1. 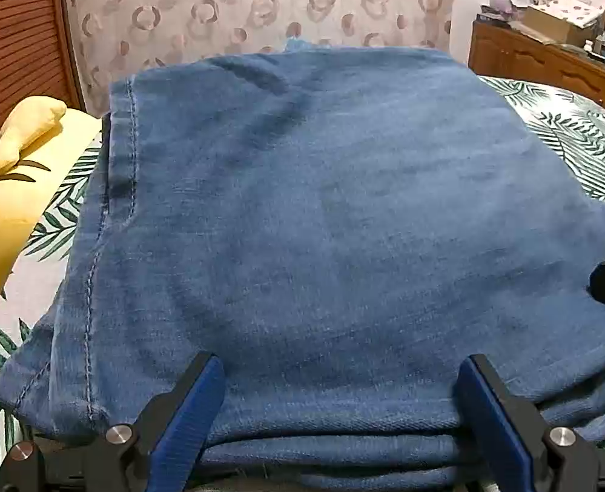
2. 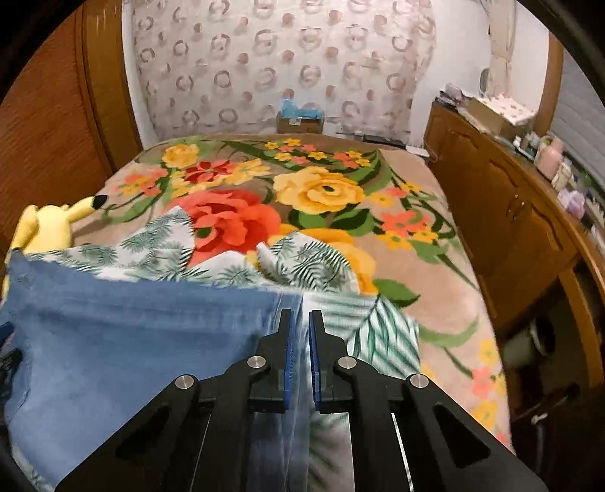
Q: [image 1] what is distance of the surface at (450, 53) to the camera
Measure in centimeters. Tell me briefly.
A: Roughly 192.4 centimeters from the viewpoint.
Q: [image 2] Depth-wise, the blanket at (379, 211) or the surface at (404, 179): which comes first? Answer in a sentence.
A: The nearer one is the blanket at (379, 211).
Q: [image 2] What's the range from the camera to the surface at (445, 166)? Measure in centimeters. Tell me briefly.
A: Depth: 130.9 centimeters.
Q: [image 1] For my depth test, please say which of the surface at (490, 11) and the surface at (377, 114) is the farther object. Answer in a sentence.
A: The surface at (490, 11) is the more distant one.
